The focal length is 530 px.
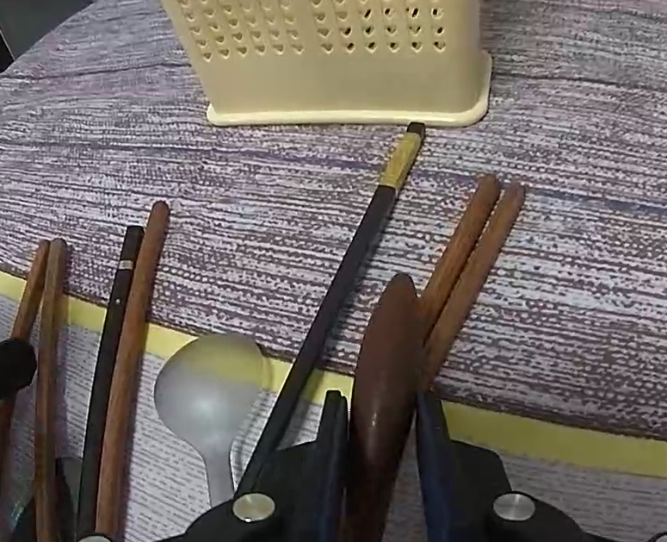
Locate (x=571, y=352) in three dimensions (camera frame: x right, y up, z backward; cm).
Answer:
(6.8, -2.3, -13.9)

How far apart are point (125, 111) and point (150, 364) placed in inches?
6.57

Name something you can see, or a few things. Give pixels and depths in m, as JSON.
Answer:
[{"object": "dark wooden-handled utensil", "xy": [380, 406], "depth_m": 0.113}, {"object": "metal spoon", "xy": [208, 389], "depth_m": 0.157}, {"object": "black chopstick", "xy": [346, 285], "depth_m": 0.168}]

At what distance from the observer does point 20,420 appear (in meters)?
0.17

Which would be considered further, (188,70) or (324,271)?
(188,70)

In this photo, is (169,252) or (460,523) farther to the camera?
(169,252)

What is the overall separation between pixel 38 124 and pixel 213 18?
0.17 meters

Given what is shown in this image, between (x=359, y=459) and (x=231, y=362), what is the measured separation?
0.07 metres

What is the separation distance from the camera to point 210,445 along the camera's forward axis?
0.15m

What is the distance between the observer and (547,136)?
0.633 feet

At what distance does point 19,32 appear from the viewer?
74.4 centimetres

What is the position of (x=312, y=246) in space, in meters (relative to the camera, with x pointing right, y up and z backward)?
(-0.007, 0.008, -0.184)

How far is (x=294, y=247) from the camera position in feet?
0.61

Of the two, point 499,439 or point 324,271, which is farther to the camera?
point 324,271

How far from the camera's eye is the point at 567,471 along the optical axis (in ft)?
0.39

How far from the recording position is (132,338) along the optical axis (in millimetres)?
170

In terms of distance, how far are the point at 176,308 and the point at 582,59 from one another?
21.2 centimetres

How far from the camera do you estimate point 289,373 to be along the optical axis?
0.15 m
